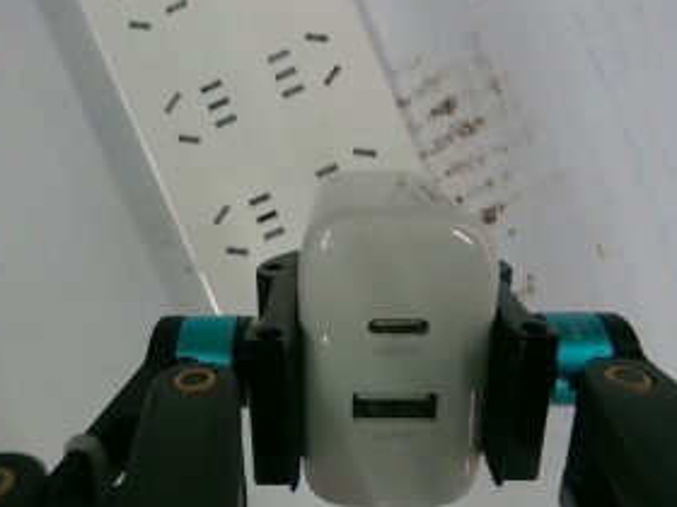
Prompt: Relative to the camera, is the point at (354, 112) farther off than the white charger seen at (397, 348)? Format: JSON
Response: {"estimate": true}

Prompt: Any idea how far the point at (182, 129) is from the white charger seen at (397, 348) in m? Format: JSON
Response: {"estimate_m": 0.127}

Prompt: Is it the case that the point at (533, 208) is closer to the camera than the point at (182, 129)? Format: JSON
Response: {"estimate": false}

Prompt: In this picture, how far from the camera is the point at (356, 68) in m? Format: JSON
Response: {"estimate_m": 0.177}

Prompt: Nearer to camera: the point at (402, 269), or the point at (6, 71)? Format: JSON
Response: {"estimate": "point at (402, 269)"}

Prompt: I want to know how far the point at (402, 269) is from the point at (6, 71). Report lengths in m. Format: JSON
Response: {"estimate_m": 0.203}

Prompt: Work out how far the point at (533, 208) is from the point at (354, 112). Report lengths in m. Format: JSON
Response: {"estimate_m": 0.083}

Prompt: Checking: how far is the point at (356, 68) from the point at (627, 22) in m? Format: JSON
Response: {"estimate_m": 0.110}

